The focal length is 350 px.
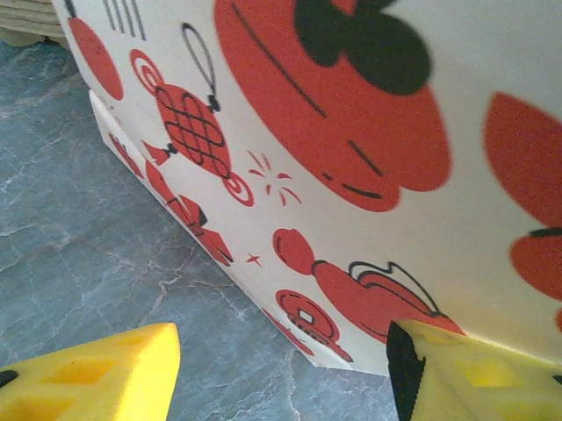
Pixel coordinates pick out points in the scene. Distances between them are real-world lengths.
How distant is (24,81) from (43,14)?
0.207 feet

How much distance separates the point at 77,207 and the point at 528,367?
23.9cm

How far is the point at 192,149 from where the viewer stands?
127 millimetres

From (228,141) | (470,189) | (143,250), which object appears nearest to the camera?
(470,189)

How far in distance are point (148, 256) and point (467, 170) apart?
0.204m

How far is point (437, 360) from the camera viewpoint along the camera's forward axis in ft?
0.222

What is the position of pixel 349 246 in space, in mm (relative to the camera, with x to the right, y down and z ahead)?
(21, 10, 99)

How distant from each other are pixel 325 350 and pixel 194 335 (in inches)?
3.31

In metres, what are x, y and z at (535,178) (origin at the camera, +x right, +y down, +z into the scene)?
(0.041, -0.005, 0.054)

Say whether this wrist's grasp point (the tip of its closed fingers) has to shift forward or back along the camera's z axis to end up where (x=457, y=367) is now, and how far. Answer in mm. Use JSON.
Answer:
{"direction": "back", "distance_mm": 27}

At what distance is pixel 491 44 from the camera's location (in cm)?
4.9

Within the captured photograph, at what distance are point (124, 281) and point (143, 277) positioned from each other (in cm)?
1.1

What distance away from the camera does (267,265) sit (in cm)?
15.4

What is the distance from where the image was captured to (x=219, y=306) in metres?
0.224

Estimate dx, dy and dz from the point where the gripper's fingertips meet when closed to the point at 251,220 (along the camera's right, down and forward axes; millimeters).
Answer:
(-11, -31, 40)

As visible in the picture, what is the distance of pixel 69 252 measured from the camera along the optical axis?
8.36 inches

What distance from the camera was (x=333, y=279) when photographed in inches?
4.70

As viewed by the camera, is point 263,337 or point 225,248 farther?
point 263,337

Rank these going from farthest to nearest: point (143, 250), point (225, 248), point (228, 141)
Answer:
point (143, 250) > point (225, 248) > point (228, 141)

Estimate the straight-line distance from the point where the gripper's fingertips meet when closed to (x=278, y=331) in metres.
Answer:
0.141

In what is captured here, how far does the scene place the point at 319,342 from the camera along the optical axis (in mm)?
179

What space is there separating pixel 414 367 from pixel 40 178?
0.242m

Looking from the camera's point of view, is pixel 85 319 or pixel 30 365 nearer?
pixel 30 365

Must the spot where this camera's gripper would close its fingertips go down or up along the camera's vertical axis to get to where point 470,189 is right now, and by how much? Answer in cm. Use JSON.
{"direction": "up", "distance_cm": 3.9}

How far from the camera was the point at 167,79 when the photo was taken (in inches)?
4.21

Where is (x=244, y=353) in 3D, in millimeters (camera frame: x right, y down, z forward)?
(-20, 90, 218)

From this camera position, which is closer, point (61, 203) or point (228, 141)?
point (228, 141)
